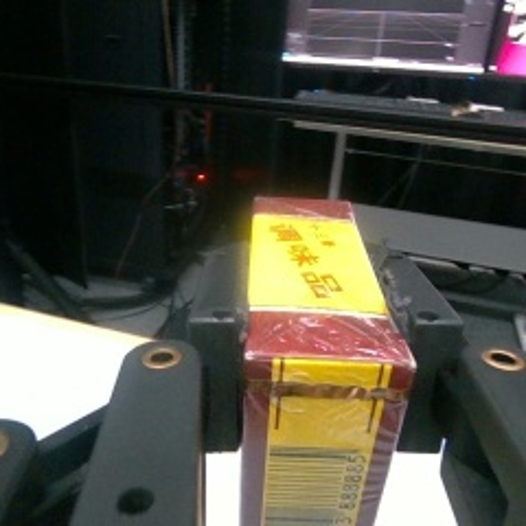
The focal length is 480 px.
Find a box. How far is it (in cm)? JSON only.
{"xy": [329, 362], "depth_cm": 6.8}
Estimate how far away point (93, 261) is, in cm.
175.6
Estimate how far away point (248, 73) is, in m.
1.607
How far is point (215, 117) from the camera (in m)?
2.070
